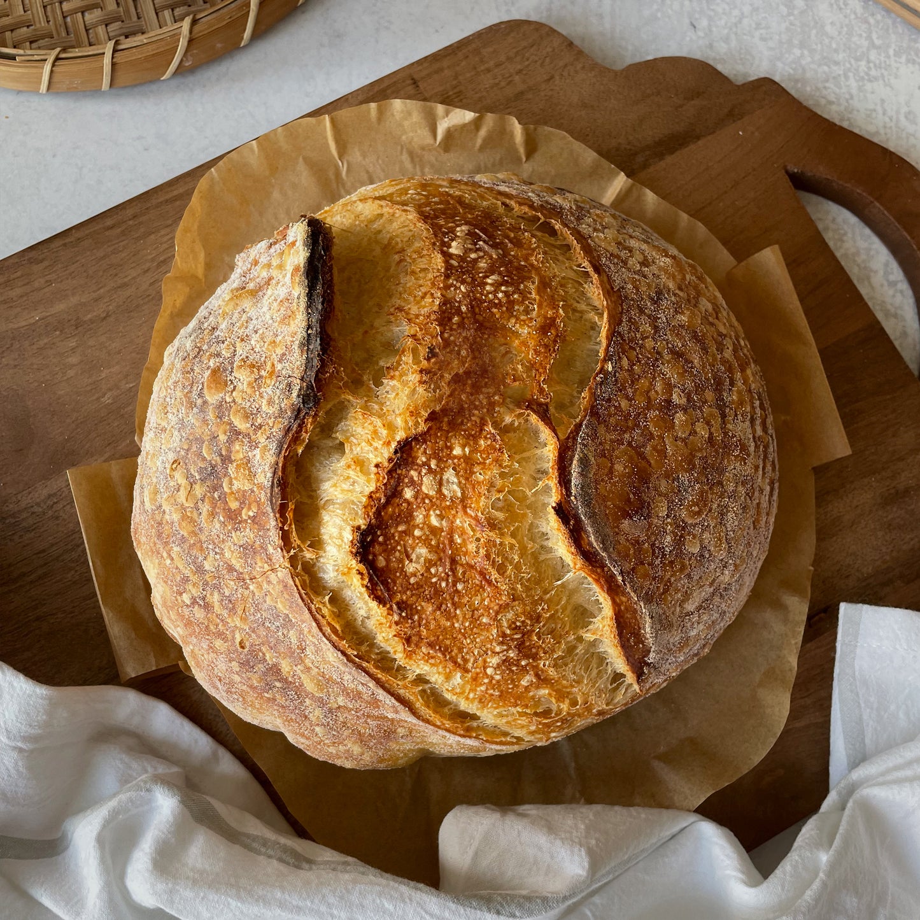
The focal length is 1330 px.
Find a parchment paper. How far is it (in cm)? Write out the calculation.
Location: (649, 729)
Opposite edges: (351, 111), (649, 801)
Span in the image = √((649 − 351)² + (801 − 111)²) = 752 px
Real span ≈ 30.2 cm
Depth = focal length × real span ÷ span in the image = 1330 × 30.2 ÷ 752 = 53.4 cm
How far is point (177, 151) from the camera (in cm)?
58.2
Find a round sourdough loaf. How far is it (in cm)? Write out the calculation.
Location: (454, 470)
Opposite edges: (146, 566), (762, 378)
Span in the image = √((762 − 146)² + (566 − 378)²) = 644 px
Real span ≈ 21.5 cm
Depth = focal length × real span ÷ span in the image = 1330 × 21.5 ÷ 644 = 44.4 cm
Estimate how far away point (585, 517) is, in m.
0.429
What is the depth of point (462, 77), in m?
0.552
